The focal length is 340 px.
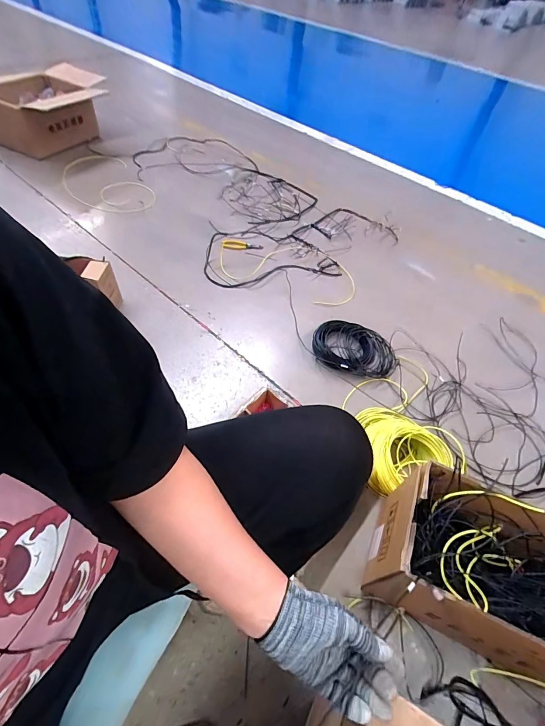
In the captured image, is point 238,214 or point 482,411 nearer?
point 482,411

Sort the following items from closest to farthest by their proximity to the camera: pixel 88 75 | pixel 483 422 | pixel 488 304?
1. pixel 483 422
2. pixel 488 304
3. pixel 88 75

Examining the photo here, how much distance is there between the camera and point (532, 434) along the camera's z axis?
3.257ft

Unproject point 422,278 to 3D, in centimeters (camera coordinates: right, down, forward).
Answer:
(61.0, -34.5, 139.5)

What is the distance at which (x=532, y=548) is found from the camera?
0.668 metres

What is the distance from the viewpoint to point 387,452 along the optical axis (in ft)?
2.643

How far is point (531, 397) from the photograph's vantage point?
41.28 inches

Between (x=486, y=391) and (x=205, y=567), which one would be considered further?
(x=486, y=391)

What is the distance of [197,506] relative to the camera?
34.6 centimetres

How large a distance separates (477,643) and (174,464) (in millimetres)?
677

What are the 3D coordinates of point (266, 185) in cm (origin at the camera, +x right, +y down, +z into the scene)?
(-3.1, -84.8, 163.6)

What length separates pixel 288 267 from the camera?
4.430 feet

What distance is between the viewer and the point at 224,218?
4.895ft

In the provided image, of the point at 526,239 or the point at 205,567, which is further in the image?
the point at 526,239

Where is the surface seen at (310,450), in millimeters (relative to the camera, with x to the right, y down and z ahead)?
(45, 104, 411)

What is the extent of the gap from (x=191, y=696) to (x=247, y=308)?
3.266 ft

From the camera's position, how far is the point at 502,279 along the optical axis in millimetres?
1322

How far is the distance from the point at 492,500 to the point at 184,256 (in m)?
1.276

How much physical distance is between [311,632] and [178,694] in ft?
1.557

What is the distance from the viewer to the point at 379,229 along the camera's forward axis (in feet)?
5.013

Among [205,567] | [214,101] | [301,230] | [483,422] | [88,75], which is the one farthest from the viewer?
[214,101]

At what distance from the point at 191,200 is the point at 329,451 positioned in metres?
1.527

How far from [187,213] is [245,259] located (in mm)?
418
